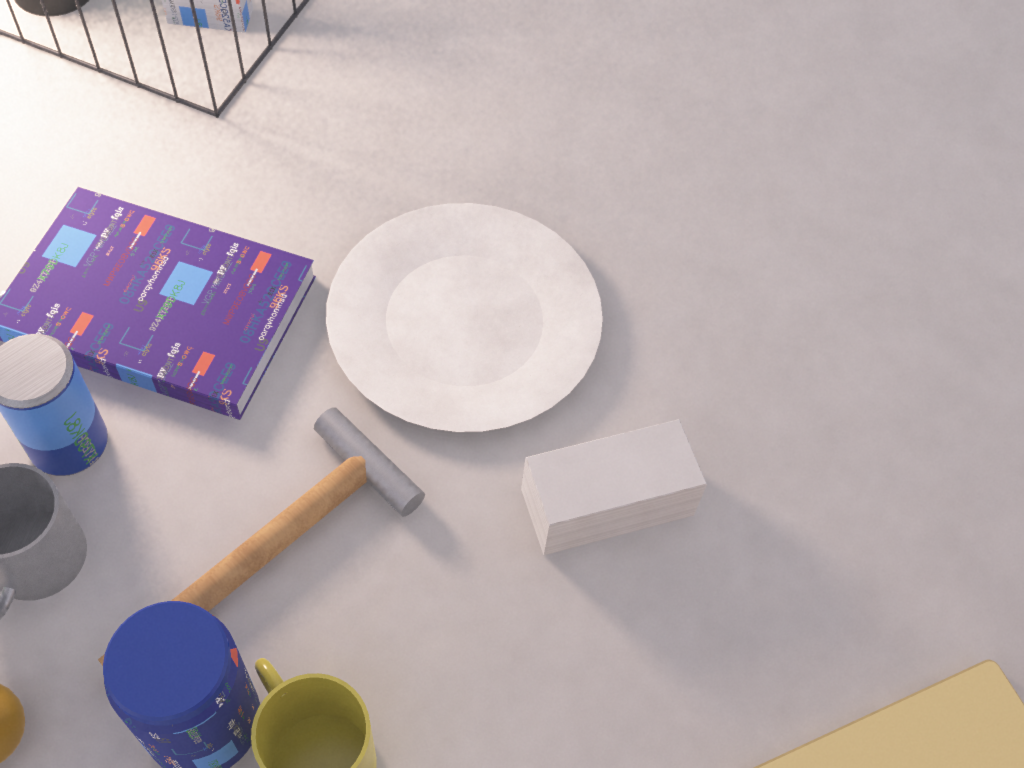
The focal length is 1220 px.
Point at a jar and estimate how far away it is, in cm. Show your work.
Location: (181, 686)
Opposite edges: (120, 716), (243, 662)
Apparent size = sqrt((243 - 120)**2 + (716 - 662)**2) = 134 px
Actual size ~ 8.3 cm
Distance from the camera = focal length * actual size / apparent size = 1220 * 8.3 / 134 = 75.6 cm
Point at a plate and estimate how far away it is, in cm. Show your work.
Location: (464, 317)
Opposite edges: (326, 317), (601, 317)
Apparent size = 601 - 326 = 275 px
Actual size ~ 24.7 cm
Distance from the camera = focal length * actual size / apparent size = 1220 * 24.7 / 275 = 109.6 cm
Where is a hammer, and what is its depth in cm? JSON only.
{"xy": [309, 509], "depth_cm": 98.0}
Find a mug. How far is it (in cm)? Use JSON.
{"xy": [310, 723], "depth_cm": 91.3}
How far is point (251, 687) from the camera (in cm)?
87.1
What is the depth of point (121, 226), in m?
1.114
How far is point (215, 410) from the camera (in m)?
1.046
